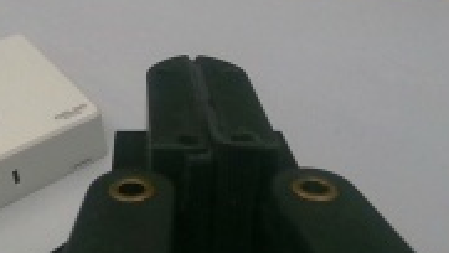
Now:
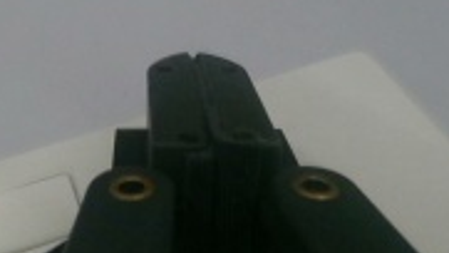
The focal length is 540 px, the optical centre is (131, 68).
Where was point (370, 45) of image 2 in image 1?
[44, 43]
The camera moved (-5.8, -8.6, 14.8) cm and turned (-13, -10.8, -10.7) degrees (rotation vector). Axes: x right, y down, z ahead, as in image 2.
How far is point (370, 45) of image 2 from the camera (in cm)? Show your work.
Match in image 1: (44, 43)
Lens distortion: small
Without the rotation = (44, 43) rotated by (13, 10.8, 10.7) degrees = (163, -89)
Shift in x = 163 - 370 = -207 px
Pixels from centre = 163 - 131 = 32 px
Depth = (focal length * move right - pixels from centre * move ahead) / shift = (540 * (-5.8) - 32 * 14.8) / (-207) = (-3132 - 473.6) / (-207) = -3605.6 / (-207) = 17.4 cm
